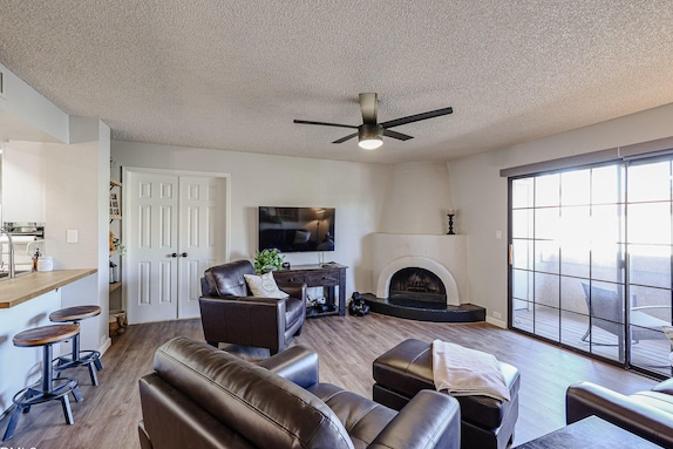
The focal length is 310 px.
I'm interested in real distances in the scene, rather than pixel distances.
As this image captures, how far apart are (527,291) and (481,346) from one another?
3.78 ft

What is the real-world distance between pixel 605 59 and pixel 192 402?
288cm

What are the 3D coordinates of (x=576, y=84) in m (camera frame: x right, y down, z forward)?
(1.78, -1.04, 2.40)

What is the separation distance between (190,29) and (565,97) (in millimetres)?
2835

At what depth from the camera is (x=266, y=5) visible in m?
1.53

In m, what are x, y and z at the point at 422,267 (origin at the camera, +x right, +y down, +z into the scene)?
(1.32, 0.67, 4.89)

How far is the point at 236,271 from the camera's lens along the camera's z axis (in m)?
3.53

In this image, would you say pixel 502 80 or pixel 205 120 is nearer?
pixel 502 80

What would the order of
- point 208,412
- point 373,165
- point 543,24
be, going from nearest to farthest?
point 208,412, point 543,24, point 373,165

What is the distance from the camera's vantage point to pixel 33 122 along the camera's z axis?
2.41 meters

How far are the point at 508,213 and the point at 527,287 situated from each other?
38.5 inches

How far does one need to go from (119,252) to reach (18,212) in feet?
3.46

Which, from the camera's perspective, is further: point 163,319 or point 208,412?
point 163,319

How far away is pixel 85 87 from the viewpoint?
2.38 m

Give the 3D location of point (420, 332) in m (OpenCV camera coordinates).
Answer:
(1.05, 1.35, 3.97)

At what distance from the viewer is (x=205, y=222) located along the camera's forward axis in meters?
4.50

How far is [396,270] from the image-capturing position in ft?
16.3

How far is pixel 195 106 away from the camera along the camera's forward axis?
279 cm

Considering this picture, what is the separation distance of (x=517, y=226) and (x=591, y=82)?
2171 millimetres

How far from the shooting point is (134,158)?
4023mm

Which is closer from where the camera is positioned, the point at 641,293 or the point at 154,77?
the point at 154,77

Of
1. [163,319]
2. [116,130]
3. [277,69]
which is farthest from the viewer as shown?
[163,319]

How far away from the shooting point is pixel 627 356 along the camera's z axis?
3.06 metres
